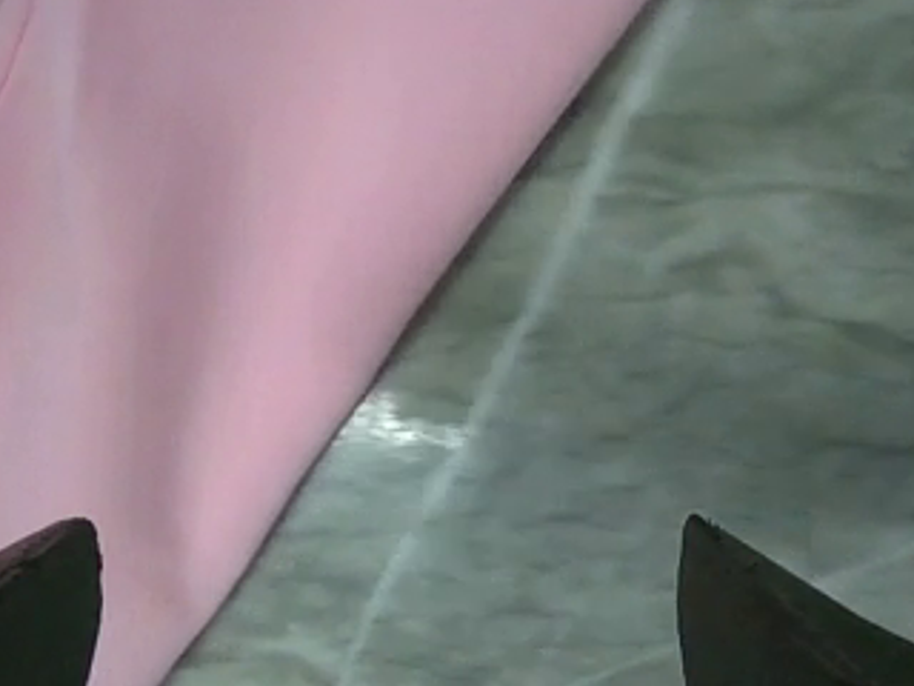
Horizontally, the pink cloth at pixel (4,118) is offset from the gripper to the left.
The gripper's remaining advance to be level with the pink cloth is ten centimetres.
